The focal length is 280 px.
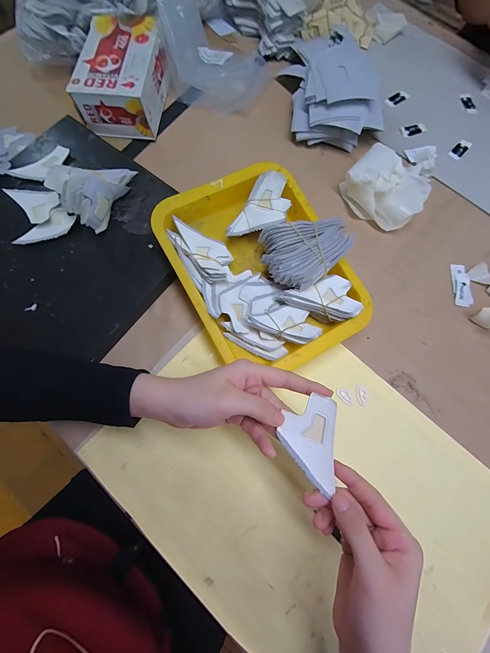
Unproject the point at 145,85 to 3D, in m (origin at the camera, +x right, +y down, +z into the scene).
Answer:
(-0.140, -0.339, 0.392)

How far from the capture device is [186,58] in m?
0.433

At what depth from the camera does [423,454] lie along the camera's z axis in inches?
13.15

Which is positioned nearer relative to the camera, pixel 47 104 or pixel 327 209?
pixel 327 209

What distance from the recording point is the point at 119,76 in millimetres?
388

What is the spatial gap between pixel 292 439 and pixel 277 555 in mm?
158

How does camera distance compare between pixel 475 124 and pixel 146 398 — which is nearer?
pixel 146 398

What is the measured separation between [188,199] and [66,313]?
0.207 m

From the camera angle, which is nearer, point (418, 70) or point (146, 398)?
point (146, 398)

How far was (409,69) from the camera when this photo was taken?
0.512 m

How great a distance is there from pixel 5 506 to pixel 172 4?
1322 millimetres

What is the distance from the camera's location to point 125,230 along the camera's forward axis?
0.378 m

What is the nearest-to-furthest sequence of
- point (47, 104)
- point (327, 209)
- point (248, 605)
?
point (248, 605)
point (327, 209)
point (47, 104)

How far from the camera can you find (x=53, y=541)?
14.79 inches

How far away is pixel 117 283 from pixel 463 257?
489mm

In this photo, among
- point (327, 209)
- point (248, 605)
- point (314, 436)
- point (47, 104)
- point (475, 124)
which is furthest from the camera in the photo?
point (47, 104)

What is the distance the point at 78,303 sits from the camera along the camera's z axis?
1.144 ft

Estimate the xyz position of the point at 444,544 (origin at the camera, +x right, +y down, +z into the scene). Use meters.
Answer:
(0.221, 0.241, 0.309)

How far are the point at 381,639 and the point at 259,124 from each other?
60.7 centimetres

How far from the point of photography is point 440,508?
0.320 meters

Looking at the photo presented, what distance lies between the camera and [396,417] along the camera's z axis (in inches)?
13.45

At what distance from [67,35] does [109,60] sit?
0.121m

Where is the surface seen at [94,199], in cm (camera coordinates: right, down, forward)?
(-18.2, -15.3, 33.6)
